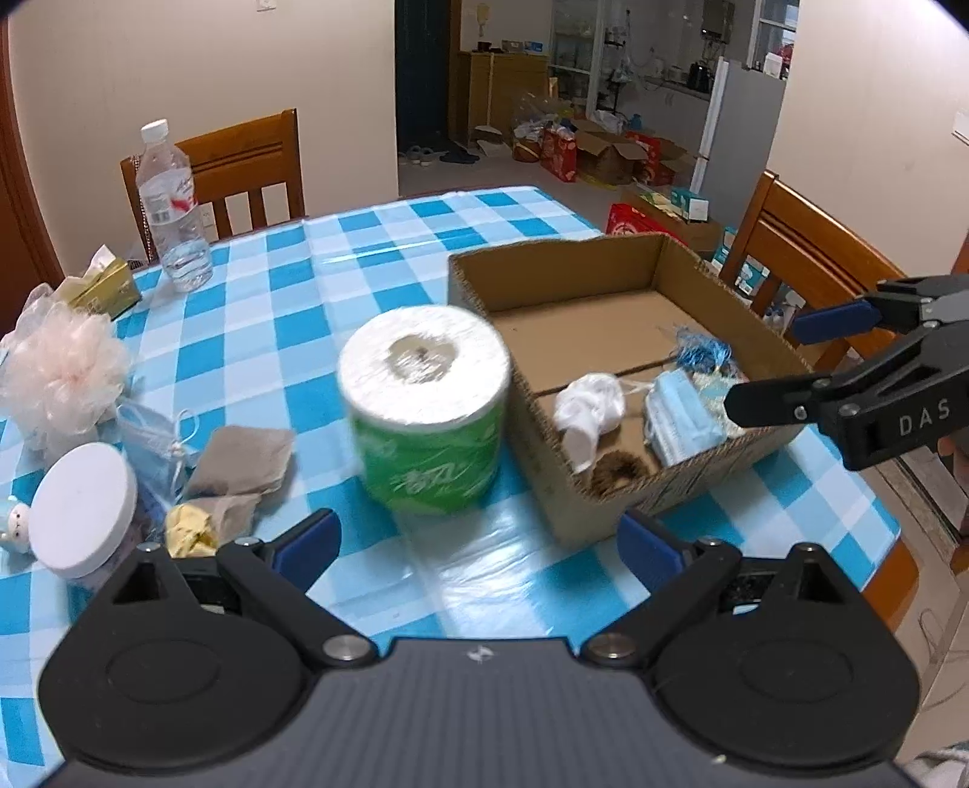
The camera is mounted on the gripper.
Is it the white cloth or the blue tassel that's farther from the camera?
Between the white cloth and the blue tassel, the one lying at greater depth is the blue tassel.
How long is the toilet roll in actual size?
In the real world, the longest dimension of the toilet roll is about 13.3 cm.
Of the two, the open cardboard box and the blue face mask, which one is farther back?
Of the open cardboard box and the blue face mask, the camera is farther from the open cardboard box.
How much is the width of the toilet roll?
The span of the toilet roll from edge to edge is 8.5 cm.
